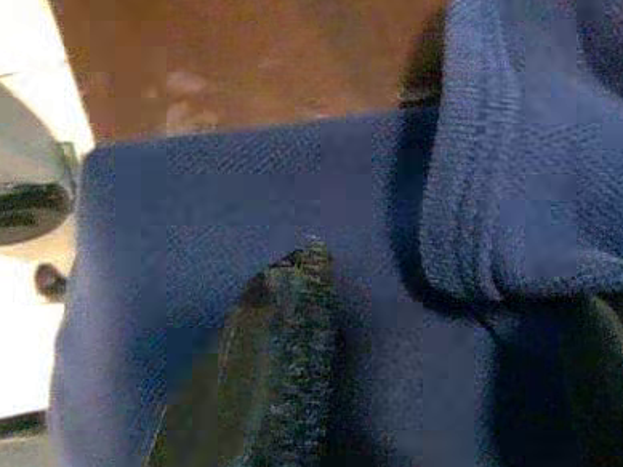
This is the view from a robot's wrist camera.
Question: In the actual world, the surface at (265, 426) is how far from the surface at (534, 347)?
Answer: ~4.7cm

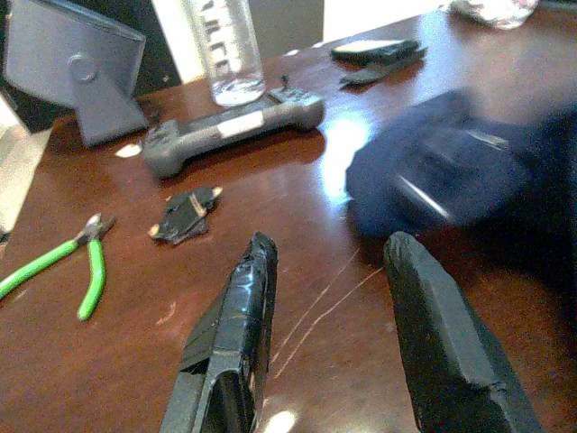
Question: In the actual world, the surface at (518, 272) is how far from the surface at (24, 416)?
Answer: ~31.7cm

